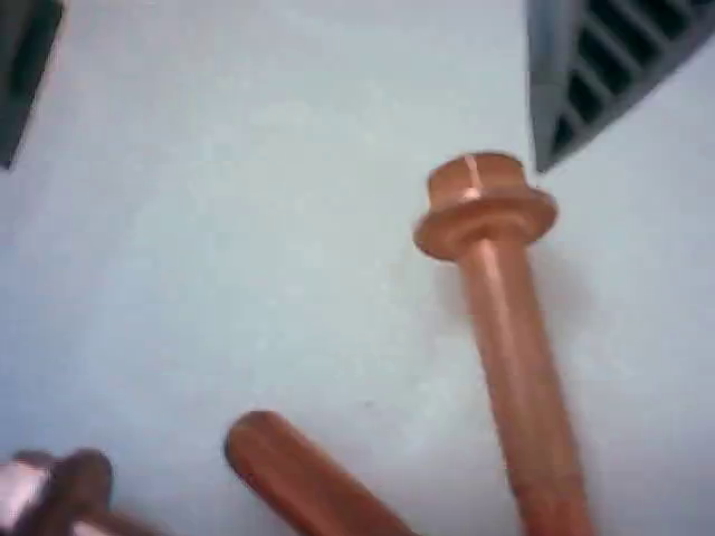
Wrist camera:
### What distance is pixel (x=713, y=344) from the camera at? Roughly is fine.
18 centimetres

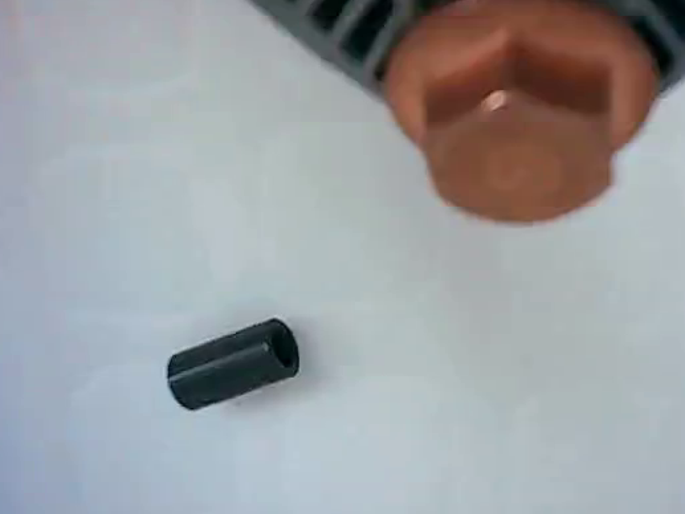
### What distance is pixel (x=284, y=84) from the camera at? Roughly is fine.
35 centimetres

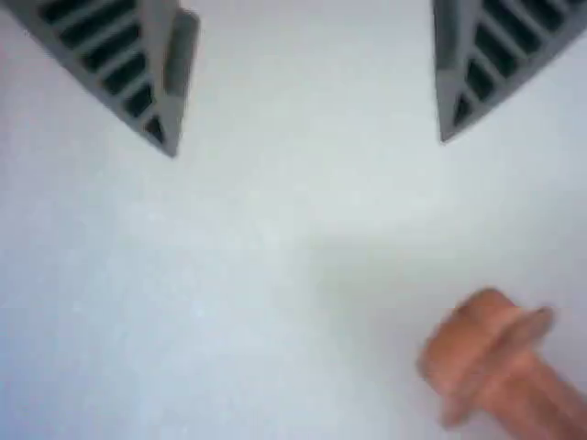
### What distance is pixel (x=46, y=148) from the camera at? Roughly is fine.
14 centimetres

